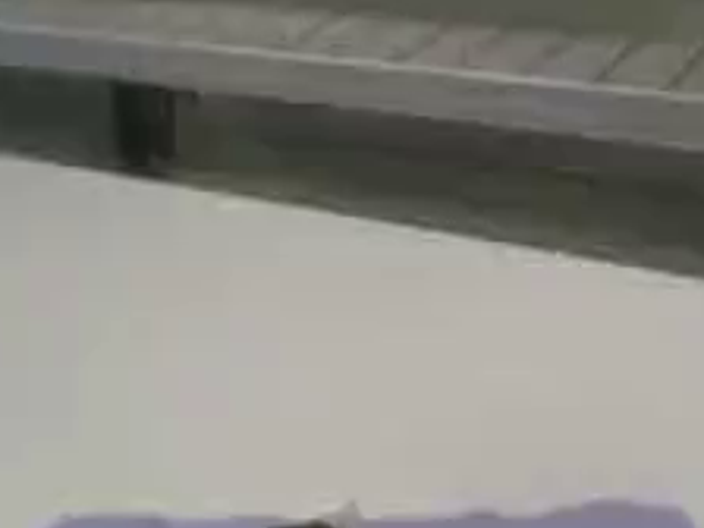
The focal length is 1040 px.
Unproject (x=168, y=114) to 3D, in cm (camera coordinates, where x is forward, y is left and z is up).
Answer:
(142.8, 23.0, 19.2)

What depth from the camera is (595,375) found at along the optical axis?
29.5cm

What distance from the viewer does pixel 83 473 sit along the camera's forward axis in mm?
282

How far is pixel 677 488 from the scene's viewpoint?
246 millimetres

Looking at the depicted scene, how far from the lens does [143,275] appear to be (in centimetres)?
38.7

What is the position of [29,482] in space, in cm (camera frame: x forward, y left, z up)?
(28.1, 8.0, -5.6)

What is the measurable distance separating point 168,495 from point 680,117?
53.7 centimetres

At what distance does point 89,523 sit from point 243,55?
2.235 feet

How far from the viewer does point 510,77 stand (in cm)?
77.2

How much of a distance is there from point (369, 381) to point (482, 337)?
0.132 feet

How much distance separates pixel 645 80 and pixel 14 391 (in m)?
0.579

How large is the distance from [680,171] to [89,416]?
2.928 ft

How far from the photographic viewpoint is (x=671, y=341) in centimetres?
30.8

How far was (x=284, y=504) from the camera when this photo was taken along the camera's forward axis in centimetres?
25.9

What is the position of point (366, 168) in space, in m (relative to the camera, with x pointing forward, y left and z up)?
(1.296, -0.022, 0.116)

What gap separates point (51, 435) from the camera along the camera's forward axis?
30.0cm

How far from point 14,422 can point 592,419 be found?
16.0 centimetres

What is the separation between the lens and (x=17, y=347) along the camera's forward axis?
0.347 m
